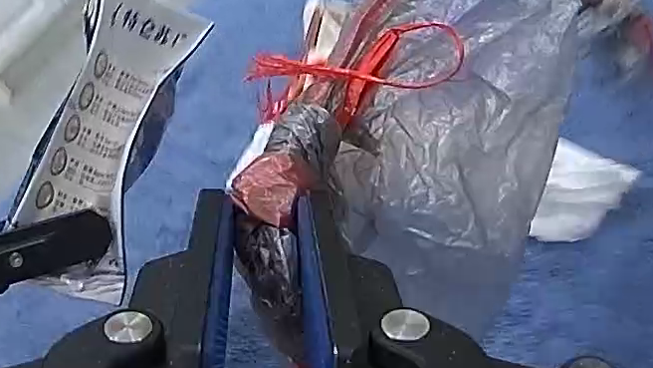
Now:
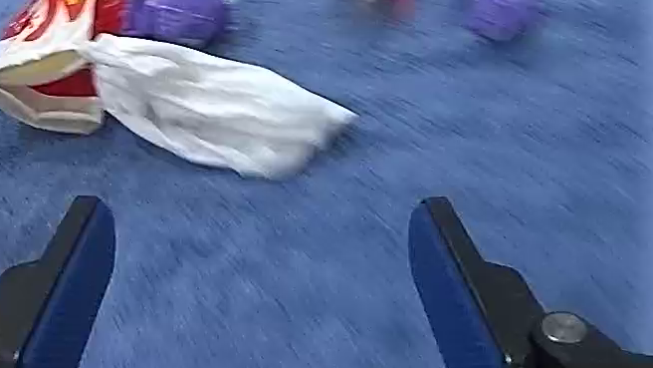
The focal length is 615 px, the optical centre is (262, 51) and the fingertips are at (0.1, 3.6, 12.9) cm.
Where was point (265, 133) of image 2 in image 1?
[565, 200]
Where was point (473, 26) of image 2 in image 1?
out of view
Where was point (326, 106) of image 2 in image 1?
[620, 169]
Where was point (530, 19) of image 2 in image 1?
out of view
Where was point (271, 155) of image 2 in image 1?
[571, 220]
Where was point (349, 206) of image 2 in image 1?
[644, 262]
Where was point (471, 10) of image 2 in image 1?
out of view
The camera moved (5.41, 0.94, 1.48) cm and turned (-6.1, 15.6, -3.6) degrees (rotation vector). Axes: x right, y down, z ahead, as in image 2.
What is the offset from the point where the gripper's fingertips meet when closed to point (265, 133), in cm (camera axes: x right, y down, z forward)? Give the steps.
In image 1: (565, 200)
Lens distortion: too large to triangulate
Depth ~ 23.8 cm
Right of the camera = (x - centre x) * depth / focal length = (265 - 262) * 23.8 / 615 = 0.1 cm
Down from the camera = (y - centre y) * depth / focal length = (133 - 51) * 23.8 / 615 = 3.2 cm
From the fingertips = (right, down, depth) - fingertips = (0.1, 3.2, 23.8) - (0.1, 3.6, 12.9) = (0.0, -0.4, 10.9) cm
Between the fingers? no
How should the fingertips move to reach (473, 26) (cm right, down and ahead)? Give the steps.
In image 1: out of view, so can't triangulate
Depth ~ 26.1 cm
Right of the camera ~ 9.3 cm
Down from the camera ~ -1.1 cm
From the fingertips = (right, down, depth) - fingertips = (9.3, -1.1, 26.1) - (0.1, 3.6, 12.9) = (9.2, -4.7, 13.2) cm
Between the fingers? no
